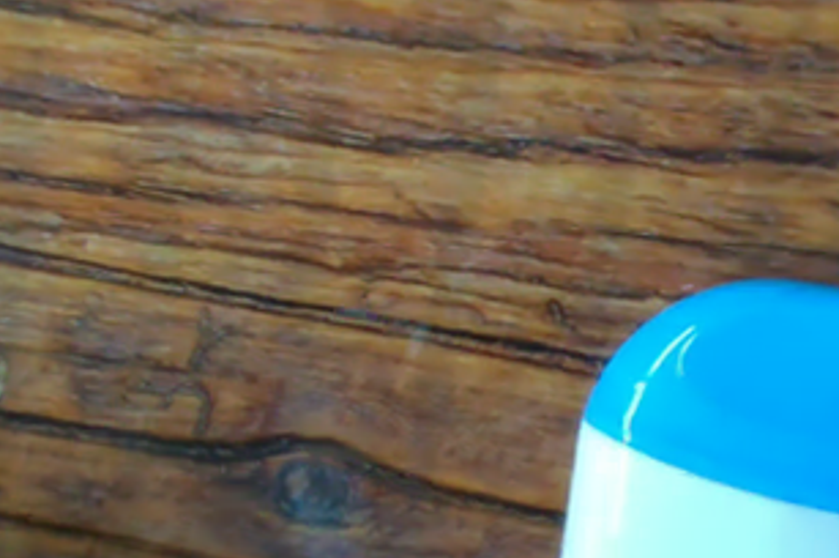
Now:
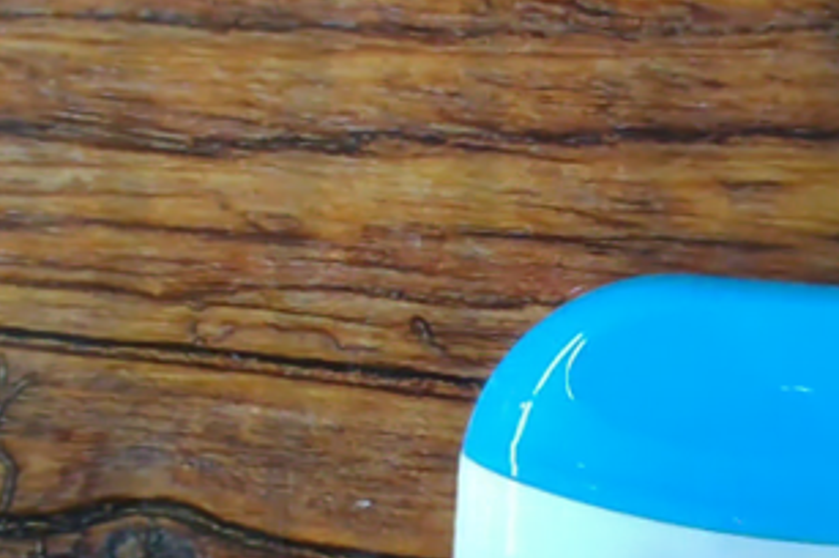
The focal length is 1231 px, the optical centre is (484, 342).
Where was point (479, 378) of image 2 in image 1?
[602, 357]
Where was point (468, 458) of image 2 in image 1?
[588, 424]
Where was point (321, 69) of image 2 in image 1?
[489, 84]
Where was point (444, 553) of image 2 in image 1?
[559, 505]
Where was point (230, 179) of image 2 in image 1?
[405, 173]
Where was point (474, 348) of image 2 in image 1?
[600, 330]
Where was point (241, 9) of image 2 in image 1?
[426, 29]
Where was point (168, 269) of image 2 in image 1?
[347, 245]
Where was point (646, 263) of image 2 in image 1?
[755, 268]
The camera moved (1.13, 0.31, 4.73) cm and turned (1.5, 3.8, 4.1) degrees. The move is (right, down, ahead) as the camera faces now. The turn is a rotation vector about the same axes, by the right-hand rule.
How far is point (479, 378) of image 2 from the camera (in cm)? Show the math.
In image 1: (602, 357)
Lens distortion: small
Without the rotation = (602, 357) rotated by (-1.5, -3.8, -4.1) degrees = (522, 384)
Disparity in x = 522 - 479 = 43 px
Pixels from centre = 522 - 484 = 38 px
Depth = (focal length * move right - pixels from centre * move ahead) / disparity = (1231 * 1.13 - 38 * 4.73) / 43 = (1391.03 - 179.74) / 43 = 1211.29 / 43 = 28.2 cm
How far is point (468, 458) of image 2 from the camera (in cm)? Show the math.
In image 1: (588, 424)
Lens distortion: small
Without the rotation = (588, 424) rotated by (-1.5, -3.8, -4.1) degrees = (513, 451)
Disparity in x = 513 - 468 = 45 px
Pixels from centre = 513 - 484 = 29 px
Depth = (focal length * move right - pixels from centre * move ahead) / disparity = (1231 * 1.13 - 29 * 4.73) / 45 = (1391.03 - 137.17) / 45 = 1253.86 / 45 = 27.9 cm
